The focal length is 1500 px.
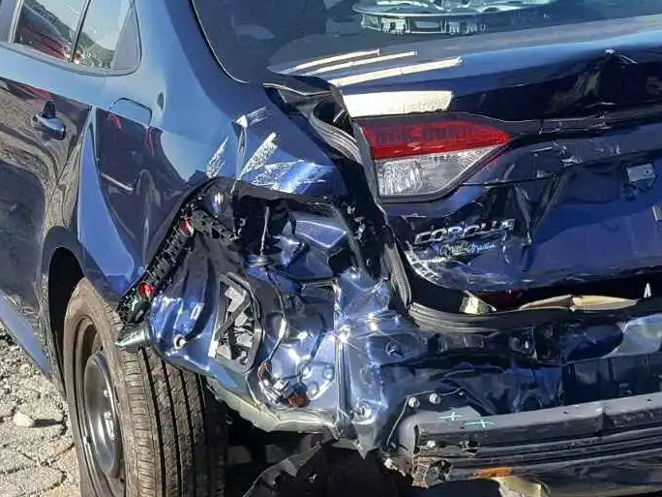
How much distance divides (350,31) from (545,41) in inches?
21.5

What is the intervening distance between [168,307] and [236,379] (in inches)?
10.3

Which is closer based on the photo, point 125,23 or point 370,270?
point 370,270

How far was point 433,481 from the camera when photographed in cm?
297

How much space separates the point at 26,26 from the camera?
442 centimetres

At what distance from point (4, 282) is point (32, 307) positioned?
33cm

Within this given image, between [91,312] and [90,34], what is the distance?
0.76 meters

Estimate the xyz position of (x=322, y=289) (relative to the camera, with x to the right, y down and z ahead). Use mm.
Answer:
(-17, 82, 3074)

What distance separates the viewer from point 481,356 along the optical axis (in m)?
3.02

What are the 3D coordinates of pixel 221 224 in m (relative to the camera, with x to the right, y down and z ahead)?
(-0.23, -0.05, 3.17)

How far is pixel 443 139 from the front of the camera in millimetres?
2932

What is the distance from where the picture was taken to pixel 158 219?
131 inches

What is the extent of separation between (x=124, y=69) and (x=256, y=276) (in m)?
0.81

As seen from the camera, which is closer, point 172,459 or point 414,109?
point 414,109

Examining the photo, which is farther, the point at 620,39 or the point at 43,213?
the point at 43,213

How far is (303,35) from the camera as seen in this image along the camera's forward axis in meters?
3.58

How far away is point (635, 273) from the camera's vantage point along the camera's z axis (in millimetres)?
3070

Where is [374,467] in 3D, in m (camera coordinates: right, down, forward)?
(0.10, 0.51, 3.57)

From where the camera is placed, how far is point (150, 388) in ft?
11.2

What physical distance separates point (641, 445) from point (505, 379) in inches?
12.1

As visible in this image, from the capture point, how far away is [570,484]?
3111 millimetres
